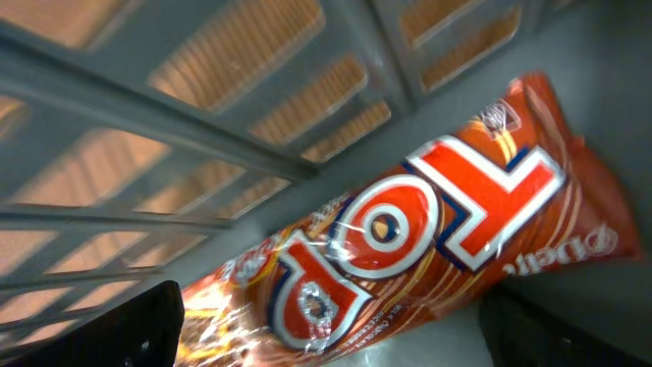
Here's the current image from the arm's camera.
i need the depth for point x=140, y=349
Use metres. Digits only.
0.079
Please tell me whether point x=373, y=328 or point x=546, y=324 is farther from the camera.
point x=373, y=328
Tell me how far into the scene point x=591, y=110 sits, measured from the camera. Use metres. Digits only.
0.090
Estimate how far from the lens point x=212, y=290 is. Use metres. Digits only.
0.112
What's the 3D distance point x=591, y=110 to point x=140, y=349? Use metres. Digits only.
0.133
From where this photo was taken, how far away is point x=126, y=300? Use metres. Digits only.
0.147
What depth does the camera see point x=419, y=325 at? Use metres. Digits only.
0.097
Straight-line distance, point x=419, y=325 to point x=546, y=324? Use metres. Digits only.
0.037
